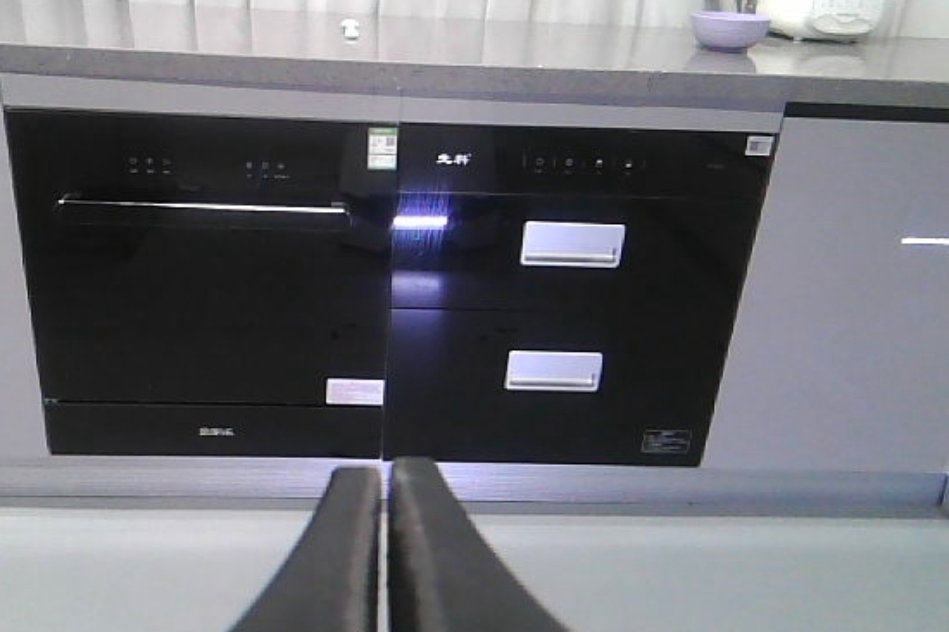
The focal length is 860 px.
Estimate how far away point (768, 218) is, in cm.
139.1
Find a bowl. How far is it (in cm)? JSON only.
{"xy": [720, 30], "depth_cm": 146.4}
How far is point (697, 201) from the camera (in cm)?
137.8
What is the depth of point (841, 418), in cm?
156.2
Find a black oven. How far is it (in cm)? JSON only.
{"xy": [207, 254], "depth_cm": 137.9}
